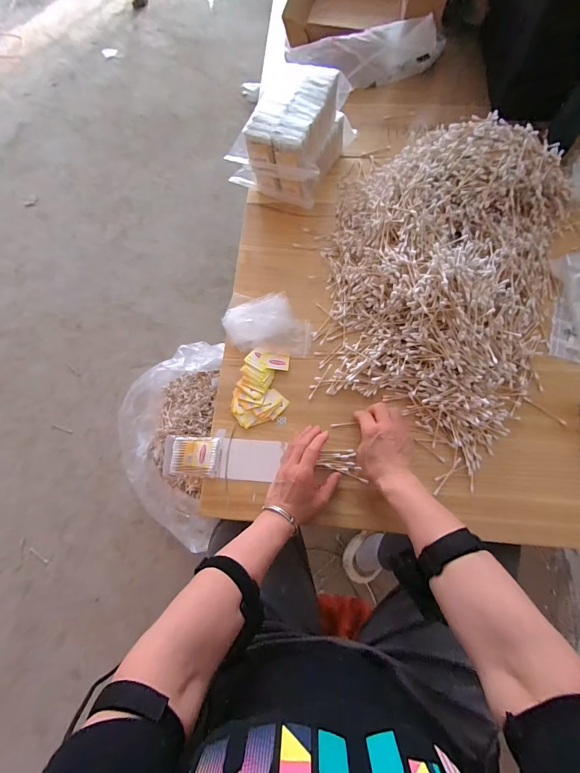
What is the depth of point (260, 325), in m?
0.576
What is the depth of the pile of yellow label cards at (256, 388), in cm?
54.1
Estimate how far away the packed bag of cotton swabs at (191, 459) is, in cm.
51.5
